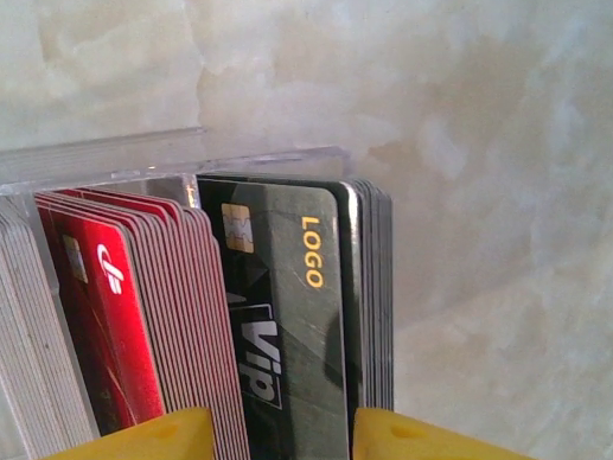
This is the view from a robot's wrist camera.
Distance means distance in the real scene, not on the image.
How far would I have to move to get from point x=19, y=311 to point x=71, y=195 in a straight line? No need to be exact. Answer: about 0.03 m
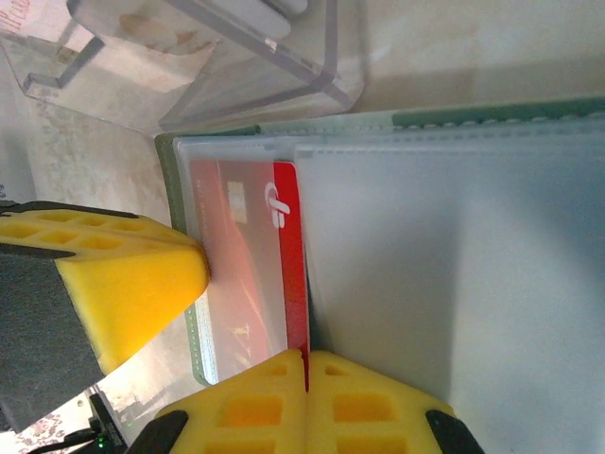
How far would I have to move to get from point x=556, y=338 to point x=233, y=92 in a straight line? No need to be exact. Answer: about 0.09 m
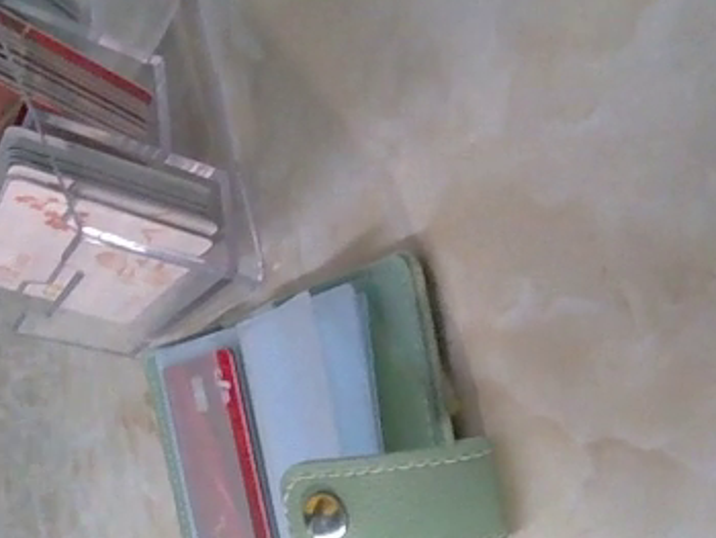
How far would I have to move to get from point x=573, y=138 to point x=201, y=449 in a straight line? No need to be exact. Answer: about 0.16 m
